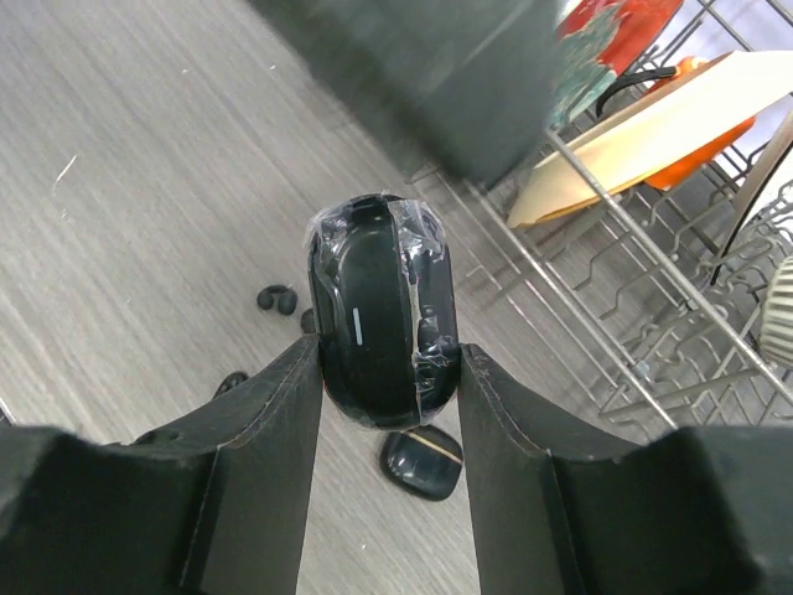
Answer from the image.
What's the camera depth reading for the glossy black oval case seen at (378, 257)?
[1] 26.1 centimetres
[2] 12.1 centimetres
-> 2
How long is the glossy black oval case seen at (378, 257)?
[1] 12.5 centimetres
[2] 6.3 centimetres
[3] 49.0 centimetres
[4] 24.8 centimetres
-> 2
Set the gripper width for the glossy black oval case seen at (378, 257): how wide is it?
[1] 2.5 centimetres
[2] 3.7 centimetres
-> 2
